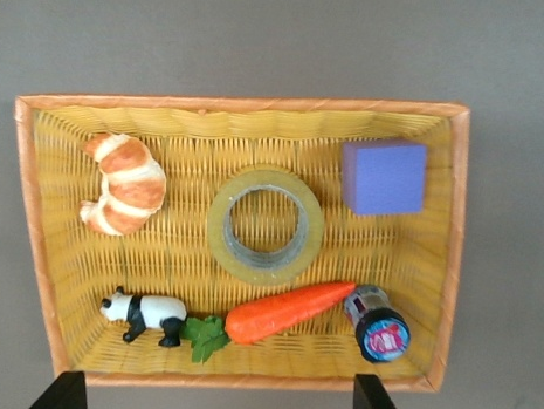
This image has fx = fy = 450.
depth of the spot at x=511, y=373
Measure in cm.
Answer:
53.5
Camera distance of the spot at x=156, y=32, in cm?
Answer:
43.7
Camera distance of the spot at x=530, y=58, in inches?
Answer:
18.2
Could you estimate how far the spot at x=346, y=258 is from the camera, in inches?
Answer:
19.2
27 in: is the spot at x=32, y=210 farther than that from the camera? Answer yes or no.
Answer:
No.
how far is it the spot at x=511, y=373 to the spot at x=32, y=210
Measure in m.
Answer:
0.553
